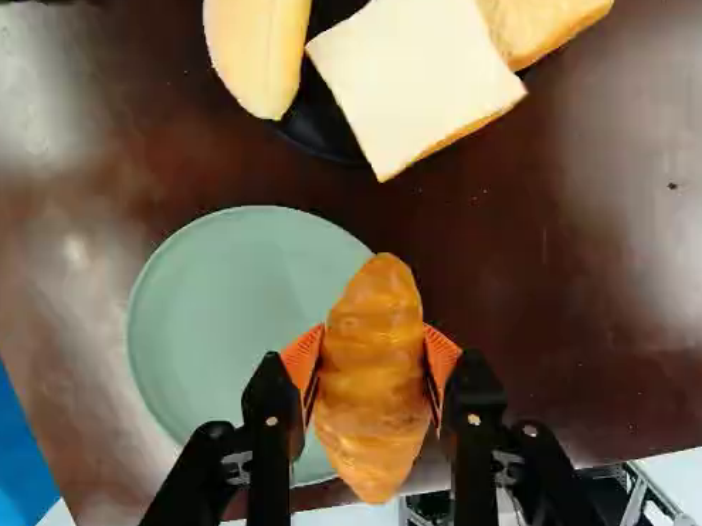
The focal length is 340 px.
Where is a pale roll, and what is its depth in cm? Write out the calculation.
Location: (258, 24)
Opposite edges: (203, 12), (307, 28)
Size in pixels = sqrt((307 - 203)^2 + (28 - 12)^2) = 105 px
True size ≈ 6.5 cm
Depth = focal length * true size / size in pixels = 340 * 6.5 / 105 = 21.0 cm
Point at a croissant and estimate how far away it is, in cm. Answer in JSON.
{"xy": [375, 406], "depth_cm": 15.7}
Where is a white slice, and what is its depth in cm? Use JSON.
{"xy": [419, 64], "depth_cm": 21.8}
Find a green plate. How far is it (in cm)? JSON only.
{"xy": [214, 322], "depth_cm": 29.9}
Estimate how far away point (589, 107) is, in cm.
25.4
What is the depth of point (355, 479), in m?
0.175
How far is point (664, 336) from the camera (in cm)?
28.5
